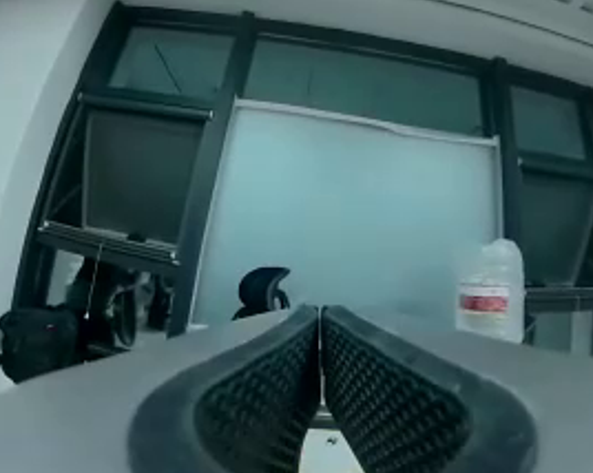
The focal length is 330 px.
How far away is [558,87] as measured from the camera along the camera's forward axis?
186.8cm

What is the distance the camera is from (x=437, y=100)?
1906 millimetres

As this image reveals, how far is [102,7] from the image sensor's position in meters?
1.593

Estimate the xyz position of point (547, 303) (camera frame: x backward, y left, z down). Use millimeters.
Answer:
(-1664, -1398, 451)

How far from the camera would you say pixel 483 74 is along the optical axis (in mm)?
1874

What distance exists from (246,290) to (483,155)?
5.161 feet

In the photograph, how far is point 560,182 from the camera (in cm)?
184.4

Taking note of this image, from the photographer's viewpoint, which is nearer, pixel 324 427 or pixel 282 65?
pixel 324 427

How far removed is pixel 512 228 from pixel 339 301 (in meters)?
1.030

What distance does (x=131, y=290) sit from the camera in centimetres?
170.2

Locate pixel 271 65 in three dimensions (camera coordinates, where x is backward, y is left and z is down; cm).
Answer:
(-186.3, 16.6, -104.6)

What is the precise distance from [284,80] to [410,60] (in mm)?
843

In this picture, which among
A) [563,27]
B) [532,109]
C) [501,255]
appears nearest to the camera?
[501,255]

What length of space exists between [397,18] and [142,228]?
6.361ft

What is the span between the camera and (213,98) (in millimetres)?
1810

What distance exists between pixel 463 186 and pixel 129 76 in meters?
2.184

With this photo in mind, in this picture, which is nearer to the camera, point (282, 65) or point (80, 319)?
point (80, 319)

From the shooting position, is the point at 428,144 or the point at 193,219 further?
the point at 428,144

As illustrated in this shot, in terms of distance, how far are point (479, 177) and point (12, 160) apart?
8.250 feet

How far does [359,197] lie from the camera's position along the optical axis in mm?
1758

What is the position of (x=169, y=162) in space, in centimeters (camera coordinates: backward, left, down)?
(-178.9, 72.2, -39.5)

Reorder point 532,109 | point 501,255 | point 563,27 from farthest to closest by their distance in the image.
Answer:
1. point 532,109
2. point 563,27
3. point 501,255

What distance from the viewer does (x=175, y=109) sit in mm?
1652
